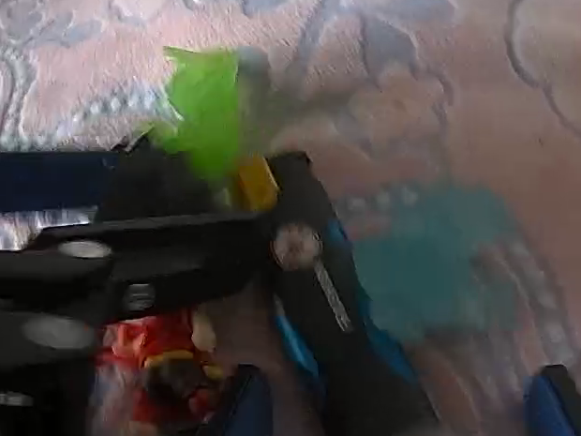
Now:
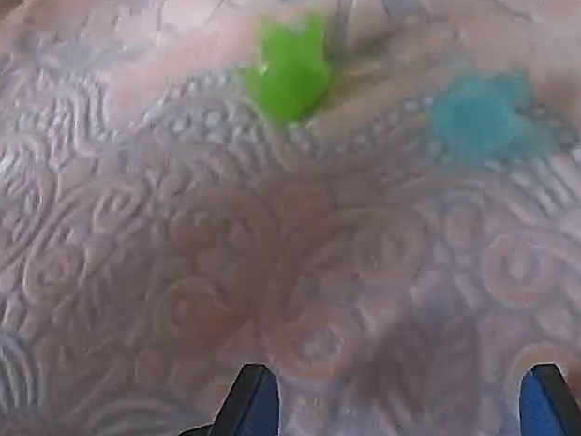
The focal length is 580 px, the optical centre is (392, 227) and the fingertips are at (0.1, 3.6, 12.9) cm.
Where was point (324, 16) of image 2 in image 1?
[284, 42]
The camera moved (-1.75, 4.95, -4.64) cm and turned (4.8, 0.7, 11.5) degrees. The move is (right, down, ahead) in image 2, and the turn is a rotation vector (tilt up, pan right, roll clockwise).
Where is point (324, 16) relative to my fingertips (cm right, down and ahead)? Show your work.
In image 1: (284, 42)
Lens distortion: small
With the camera's turn undone = (284, 42) rotated by (-4.8, -0.7, -11.5) degrees = (250, 119)
Shift in y = 119 - 16 = 103 px
Pixels from centre = 119 - 227 = -108 px
Depth = (focal length · move down - pixels from centre · move ahead) / shift = (580 · 4.95 - (-108) · (-4.64)) / 103 = (2871 - 501.12) / 103 = 2369.88 / 103 = 23.0 cm
Right of the camera ≈ -2.8 cm
Down from the camera ≈ -8.8 cm
From the fingertips = (right, down, depth) - fingertips = (-2.8, -8.8, 23.0) - (0.1, 3.6, 12.9) = (-2.9, -12.4, 10.1) cm
Is that point where the fingertips would close? no
